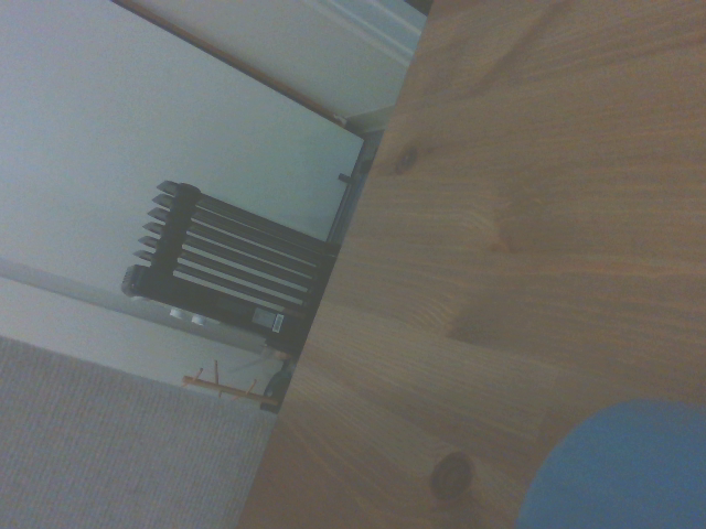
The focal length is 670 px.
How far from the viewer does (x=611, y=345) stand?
0.24 m

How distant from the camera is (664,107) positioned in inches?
10.36

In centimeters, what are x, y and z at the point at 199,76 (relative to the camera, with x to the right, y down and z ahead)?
(-45.7, -59.5, 203.6)

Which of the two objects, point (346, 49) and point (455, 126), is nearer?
point (455, 126)

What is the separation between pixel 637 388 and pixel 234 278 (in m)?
1.57

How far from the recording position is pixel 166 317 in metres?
2.02

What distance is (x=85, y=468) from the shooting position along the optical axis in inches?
16.92

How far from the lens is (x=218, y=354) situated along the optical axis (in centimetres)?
207.1

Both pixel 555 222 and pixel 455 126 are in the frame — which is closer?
pixel 555 222

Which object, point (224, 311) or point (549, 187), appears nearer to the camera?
point (549, 187)

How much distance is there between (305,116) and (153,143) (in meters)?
0.49

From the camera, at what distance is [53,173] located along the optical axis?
1884 mm

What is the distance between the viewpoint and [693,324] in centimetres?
21.9

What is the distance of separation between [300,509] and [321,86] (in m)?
1.85

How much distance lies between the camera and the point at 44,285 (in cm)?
188.1

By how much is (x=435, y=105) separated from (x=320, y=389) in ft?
0.63

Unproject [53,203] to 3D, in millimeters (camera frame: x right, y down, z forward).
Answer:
(-830, -194, 1886)

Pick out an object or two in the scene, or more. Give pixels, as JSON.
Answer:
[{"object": "mug", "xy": [623, 468]}]
